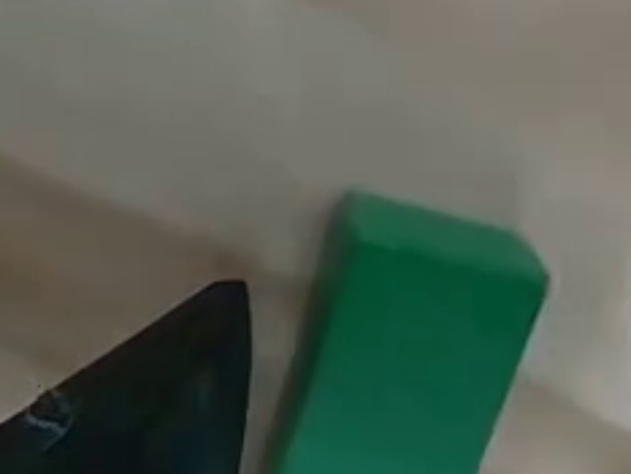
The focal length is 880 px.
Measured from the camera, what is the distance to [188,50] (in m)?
0.11

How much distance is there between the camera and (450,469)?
0.11 metres

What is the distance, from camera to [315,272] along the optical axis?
0.12 metres

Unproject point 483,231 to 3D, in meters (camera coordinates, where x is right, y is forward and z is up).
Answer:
(0.022, 0.112, 0.001)

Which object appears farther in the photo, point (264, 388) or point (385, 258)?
point (264, 388)

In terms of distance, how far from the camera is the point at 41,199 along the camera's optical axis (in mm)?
113

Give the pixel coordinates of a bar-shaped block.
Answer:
(402,410)

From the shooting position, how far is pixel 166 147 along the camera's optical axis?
0.11m

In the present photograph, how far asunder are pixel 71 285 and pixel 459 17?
2.37 inches

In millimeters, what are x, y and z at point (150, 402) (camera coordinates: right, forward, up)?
(-13, 75, -14)

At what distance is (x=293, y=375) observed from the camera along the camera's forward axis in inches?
4.74

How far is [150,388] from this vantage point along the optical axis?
7.8cm

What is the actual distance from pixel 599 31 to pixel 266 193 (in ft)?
0.15

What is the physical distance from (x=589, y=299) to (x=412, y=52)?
0.04 meters

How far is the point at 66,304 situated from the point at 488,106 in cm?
6.0

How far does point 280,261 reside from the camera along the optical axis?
0.382 ft
